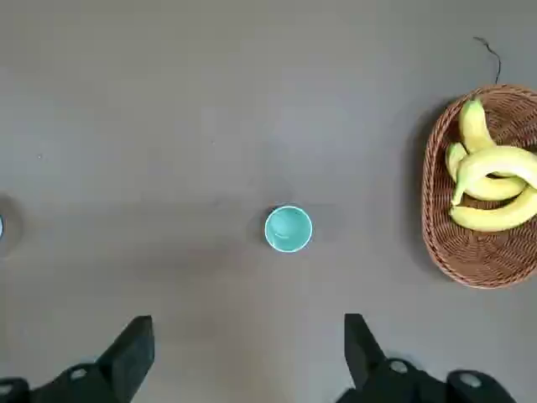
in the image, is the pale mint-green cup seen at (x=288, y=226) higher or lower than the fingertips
Higher
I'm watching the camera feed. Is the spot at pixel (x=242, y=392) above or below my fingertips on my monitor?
Below
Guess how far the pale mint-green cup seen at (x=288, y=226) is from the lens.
58.8 cm
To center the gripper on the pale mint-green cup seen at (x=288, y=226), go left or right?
Right
